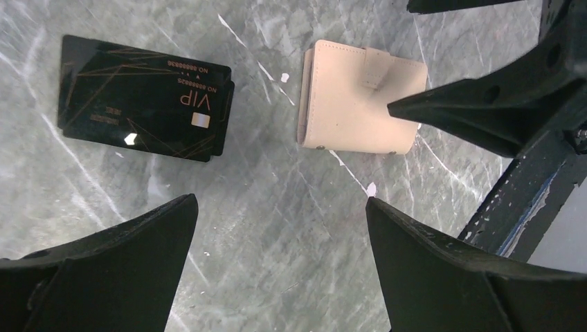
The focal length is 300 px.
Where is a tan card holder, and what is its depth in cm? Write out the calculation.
Position in the image: (355, 79)
Endpoints: (357, 151), (367, 48)
Span in pixels = sqrt((367 - 357)**2 + (151 - 48)**2) = 103 px
Actual span ~ 8.0 cm
Depth = focal length * actual span / span in pixels = 300 * 8.0 / 103 = 23.3 cm
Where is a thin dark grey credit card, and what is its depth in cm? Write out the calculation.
Position in the image: (145, 99)
Endpoints: (133, 149), (151, 51)
Span in pixels = sqrt((151 - 133)**2 + (149 - 51)**2) = 100 px
Actual span ~ 6.3 cm
Depth = focal length * actual span / span in pixels = 300 * 6.3 / 100 = 18.9 cm
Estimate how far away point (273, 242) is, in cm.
23.9
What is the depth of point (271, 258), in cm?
24.0
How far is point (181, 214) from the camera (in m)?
0.129
